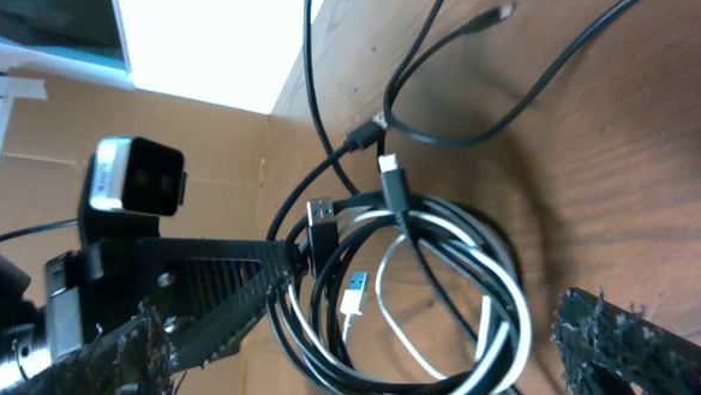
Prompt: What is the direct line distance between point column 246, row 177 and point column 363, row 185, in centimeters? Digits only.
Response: 71.2

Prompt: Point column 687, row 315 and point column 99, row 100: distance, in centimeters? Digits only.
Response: 115.8

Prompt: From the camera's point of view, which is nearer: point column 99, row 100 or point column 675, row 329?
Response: point column 675, row 329

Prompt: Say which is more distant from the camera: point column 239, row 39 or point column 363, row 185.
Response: point column 239, row 39

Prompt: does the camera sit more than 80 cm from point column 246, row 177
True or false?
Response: true

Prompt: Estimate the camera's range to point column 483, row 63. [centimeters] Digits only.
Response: 25.6

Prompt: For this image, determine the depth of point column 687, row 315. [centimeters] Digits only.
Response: 13.6

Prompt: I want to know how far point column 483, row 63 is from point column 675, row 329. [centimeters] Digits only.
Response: 18.2

